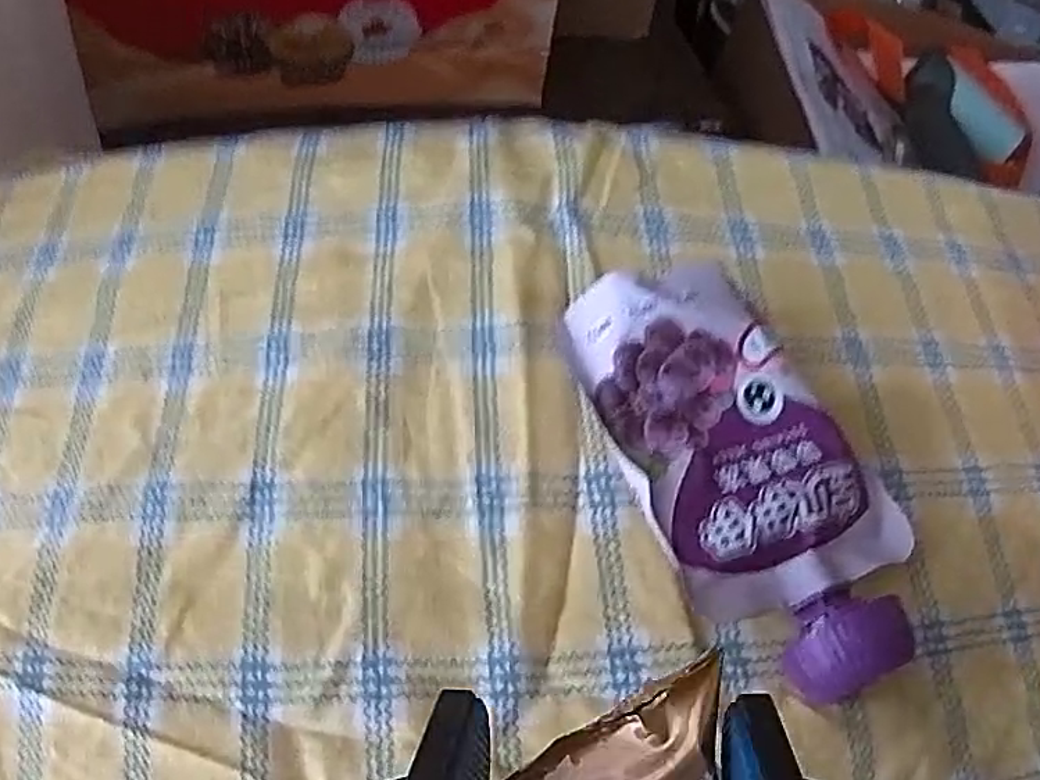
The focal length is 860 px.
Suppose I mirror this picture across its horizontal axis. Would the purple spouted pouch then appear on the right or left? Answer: right
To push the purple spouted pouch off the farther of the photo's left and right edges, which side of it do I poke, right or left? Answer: right
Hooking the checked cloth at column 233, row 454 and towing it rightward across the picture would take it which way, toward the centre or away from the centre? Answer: toward the centre
